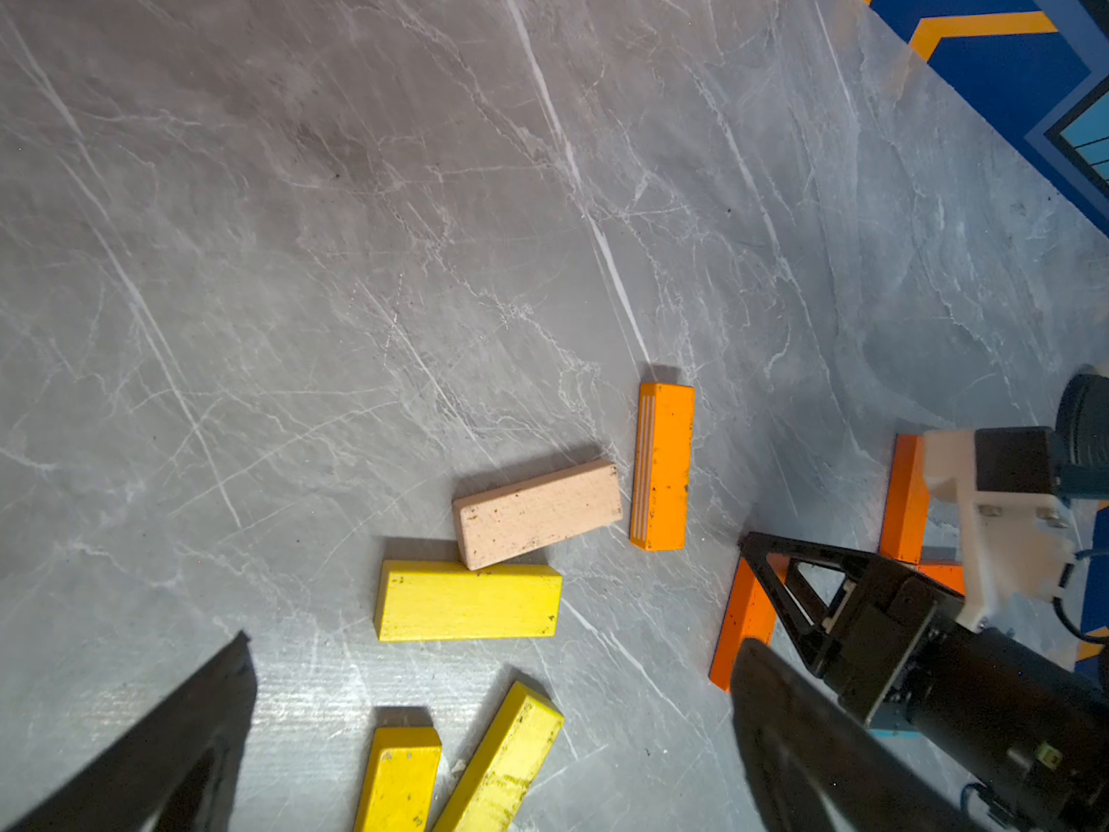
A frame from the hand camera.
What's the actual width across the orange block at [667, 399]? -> 31 mm wide.
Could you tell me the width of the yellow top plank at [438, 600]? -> Something like 31 mm.
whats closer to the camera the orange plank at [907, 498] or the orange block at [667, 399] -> The orange block is nearer the lens.
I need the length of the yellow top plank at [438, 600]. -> 90 mm.
